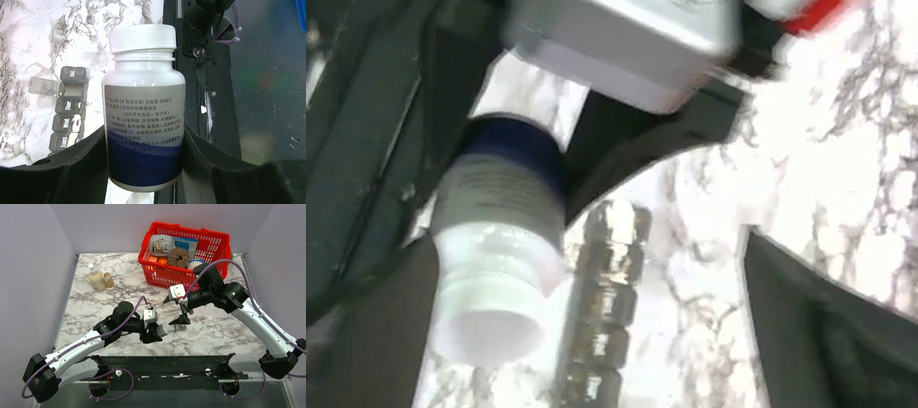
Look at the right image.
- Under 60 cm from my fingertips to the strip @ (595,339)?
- yes
